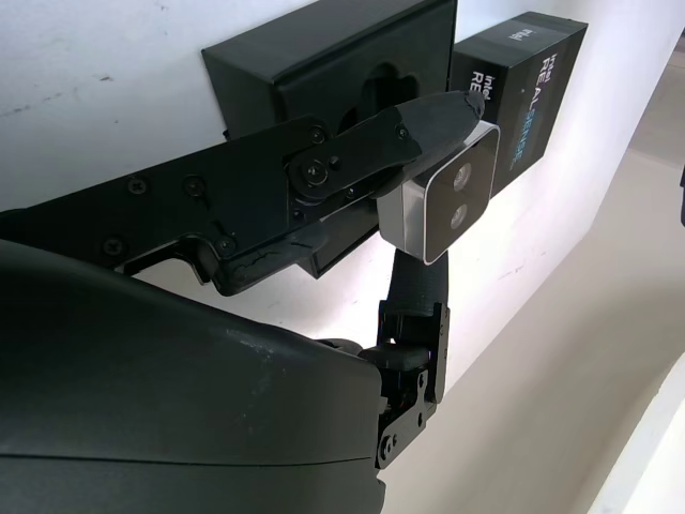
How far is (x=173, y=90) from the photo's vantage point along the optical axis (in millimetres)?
135

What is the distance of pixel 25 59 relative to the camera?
10.6 cm

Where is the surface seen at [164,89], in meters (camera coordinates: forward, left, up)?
(0.133, 0.060, 0.054)

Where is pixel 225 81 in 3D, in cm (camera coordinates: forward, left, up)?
(13.4, 4.0, 5.6)

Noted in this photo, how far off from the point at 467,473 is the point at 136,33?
953 millimetres

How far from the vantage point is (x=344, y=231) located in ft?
0.56

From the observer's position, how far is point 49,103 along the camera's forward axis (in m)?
0.11

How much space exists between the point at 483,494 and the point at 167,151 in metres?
0.93

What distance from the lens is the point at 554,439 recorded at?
886mm

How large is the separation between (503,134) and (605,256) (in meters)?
0.94

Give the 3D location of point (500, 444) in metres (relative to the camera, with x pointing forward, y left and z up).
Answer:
(0.882, -0.314, -0.395)

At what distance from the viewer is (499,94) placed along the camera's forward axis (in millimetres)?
217

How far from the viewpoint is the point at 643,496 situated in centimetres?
80.1

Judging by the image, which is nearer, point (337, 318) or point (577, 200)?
point (337, 318)

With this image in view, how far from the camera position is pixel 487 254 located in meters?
0.48

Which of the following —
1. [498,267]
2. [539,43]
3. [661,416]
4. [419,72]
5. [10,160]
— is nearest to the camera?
[10,160]

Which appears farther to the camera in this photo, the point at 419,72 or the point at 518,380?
the point at 518,380

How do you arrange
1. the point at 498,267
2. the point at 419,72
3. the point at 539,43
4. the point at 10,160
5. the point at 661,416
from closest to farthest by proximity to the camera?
the point at 10,160 < the point at 419,72 < the point at 539,43 < the point at 498,267 < the point at 661,416

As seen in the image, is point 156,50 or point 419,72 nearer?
point 156,50

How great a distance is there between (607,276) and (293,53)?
1.08 metres

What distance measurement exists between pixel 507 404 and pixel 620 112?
0.60m

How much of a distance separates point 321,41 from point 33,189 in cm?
9.6

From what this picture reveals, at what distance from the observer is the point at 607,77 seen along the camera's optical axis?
464 millimetres
